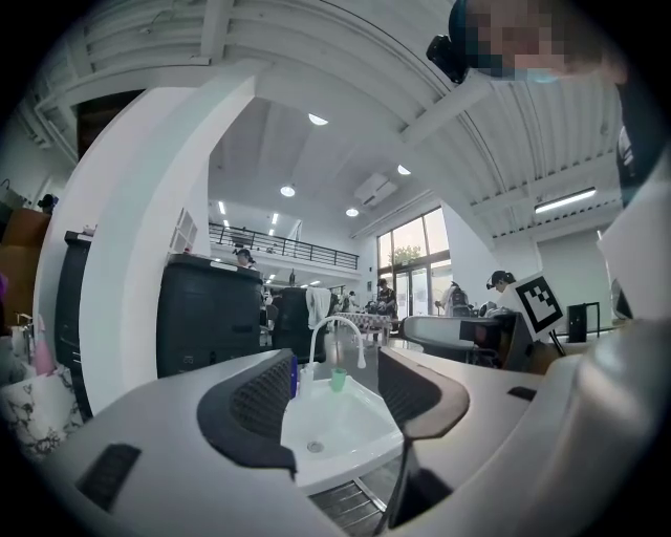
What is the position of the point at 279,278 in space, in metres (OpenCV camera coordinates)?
(-2.405, 0.422, 6.467)

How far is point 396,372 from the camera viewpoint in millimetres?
74

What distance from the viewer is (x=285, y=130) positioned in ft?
11.32

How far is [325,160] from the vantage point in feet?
14.49

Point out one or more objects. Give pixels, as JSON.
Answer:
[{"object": "basin", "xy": [342, 425]}]

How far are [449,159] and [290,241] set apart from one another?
6001 mm

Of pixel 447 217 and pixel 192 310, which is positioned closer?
pixel 192 310

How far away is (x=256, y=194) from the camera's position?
17.695 feet

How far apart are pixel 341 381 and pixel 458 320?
66.7 centimetres

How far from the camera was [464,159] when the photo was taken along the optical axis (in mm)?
1392

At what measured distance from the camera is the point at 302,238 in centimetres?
656.6

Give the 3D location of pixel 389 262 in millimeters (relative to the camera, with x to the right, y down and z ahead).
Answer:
(2154, -235, 6231)

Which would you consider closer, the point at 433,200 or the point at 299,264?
the point at 433,200

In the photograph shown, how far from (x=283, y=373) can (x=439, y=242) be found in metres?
5.55

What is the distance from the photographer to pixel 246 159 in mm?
4239

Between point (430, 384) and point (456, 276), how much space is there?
4.86 m

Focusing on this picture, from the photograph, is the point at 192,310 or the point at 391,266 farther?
the point at 391,266

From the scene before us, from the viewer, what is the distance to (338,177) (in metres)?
5.03
